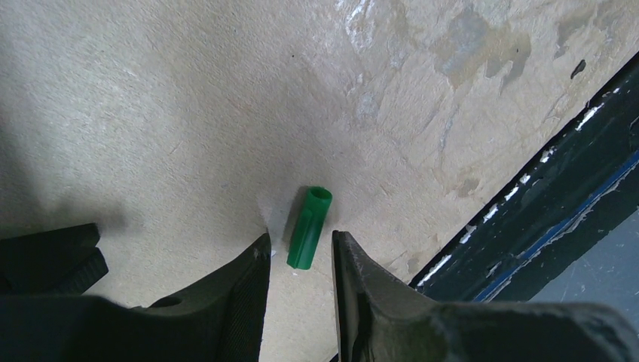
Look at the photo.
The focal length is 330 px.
> Tell me how wide the green marker cap is. I need it in centimeters. Tell me briefly.
It measures about 1.1 centimetres.
